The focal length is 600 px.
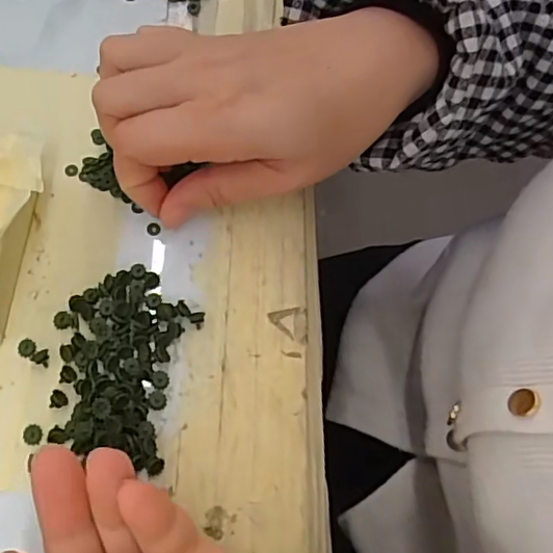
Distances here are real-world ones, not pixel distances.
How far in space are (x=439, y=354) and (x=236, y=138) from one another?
0.176 metres

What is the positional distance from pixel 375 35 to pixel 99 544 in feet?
0.681

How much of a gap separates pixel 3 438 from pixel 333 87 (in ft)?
0.603

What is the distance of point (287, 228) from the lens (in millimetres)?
274

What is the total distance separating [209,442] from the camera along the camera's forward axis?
235 mm

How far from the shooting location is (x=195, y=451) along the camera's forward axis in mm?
232

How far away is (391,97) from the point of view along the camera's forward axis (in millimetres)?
245

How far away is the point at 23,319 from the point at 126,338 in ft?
0.143

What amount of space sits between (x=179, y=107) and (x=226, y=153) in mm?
26

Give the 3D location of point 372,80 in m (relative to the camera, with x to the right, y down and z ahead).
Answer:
(0.035, -0.078, 0.238)

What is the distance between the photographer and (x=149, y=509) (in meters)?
0.160

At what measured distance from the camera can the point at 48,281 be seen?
0.241 m

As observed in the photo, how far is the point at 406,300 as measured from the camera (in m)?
0.394

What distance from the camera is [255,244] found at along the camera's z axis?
0.268 metres

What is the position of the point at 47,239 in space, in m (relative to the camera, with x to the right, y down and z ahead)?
(-0.101, -0.016, 0.246)

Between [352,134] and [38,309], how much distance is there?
14.6 cm

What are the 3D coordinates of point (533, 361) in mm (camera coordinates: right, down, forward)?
(90, 29, 244)

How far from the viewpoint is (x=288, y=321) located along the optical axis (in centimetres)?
25.7
